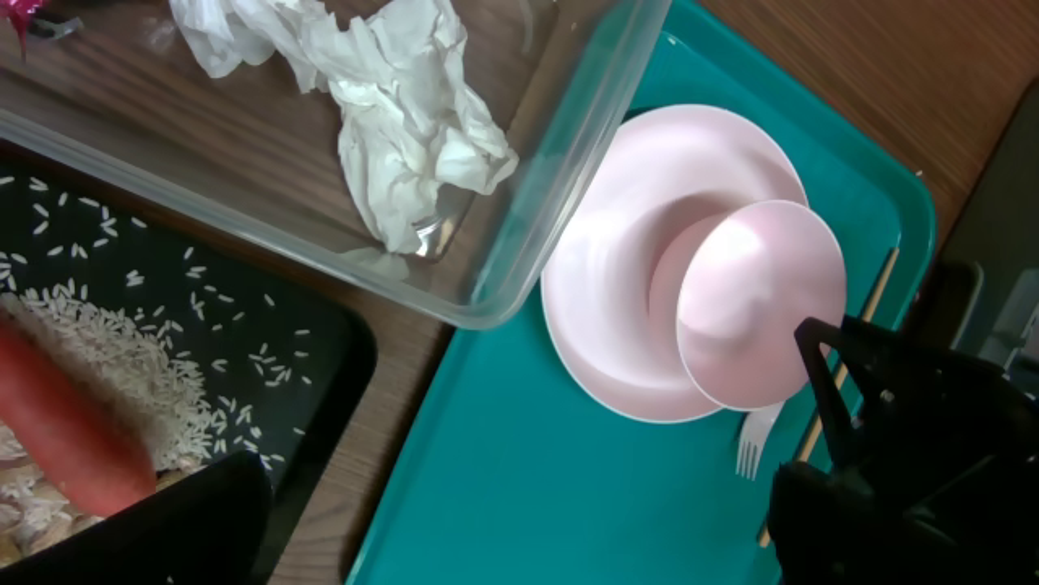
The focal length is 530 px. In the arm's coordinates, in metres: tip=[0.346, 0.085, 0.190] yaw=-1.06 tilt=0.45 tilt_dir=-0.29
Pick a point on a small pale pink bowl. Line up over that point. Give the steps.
Small pale pink bowl: pixel (755, 301)
Going straight down, the gripper lands at: (397, 302)
Gap right in the picture ≈ 0.229 m
Gap up in the picture ≈ -0.007 m
Picture right, in the arm's axes = (cos(yaw), sin(yaw)) = (cos(-1.06), sin(-1.06)) = (0.489, -0.872)
Picture up, in the arm's axes = (-sin(yaw), cos(yaw)) = (0.872, 0.489)
Move = gap right × picture right + gap up × picture up = 0.229 × (0.489, -0.872) + (-0.007) × (0.872, 0.489) = (0.106, -0.203) m
Target = tip + move = (0.346, 0.085) + (0.106, -0.203) = (0.452, -0.118) m
Distance to move = √(0.106² + (-0.203)²) = 0.229 m
Lined up already (within 0.02 m)? 0.229 ≥ 0.02, so no
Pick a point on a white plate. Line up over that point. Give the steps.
White plate: pixel (601, 309)
Going straight down, the gripper lands at: (397, 302)
Gap right in the picture ≈ 0.118 m
Gap up in the picture ≈ -0.008 m
Picture right, in the arm's axes = (cos(yaw), sin(yaw)) = (cos(-1.06), sin(-1.06)) = (0.489, -0.872)
Picture up, in the arm's axes = (-sin(yaw), cos(yaw)) = (0.872, 0.489)
Move = gap right × picture right + gap up × picture up = 0.118 × (0.489, -0.872) + (-0.008) × (0.872, 0.489) = (0.051, -0.107) m
Target = tip + move = (0.346, 0.085) + (0.051, -0.107) = (0.397, -0.022) m
Distance to move = √(0.051² + (-0.107)²) = 0.119 m
Lined up already (within 0.02 m)? 0.119 ≥ 0.02, so no
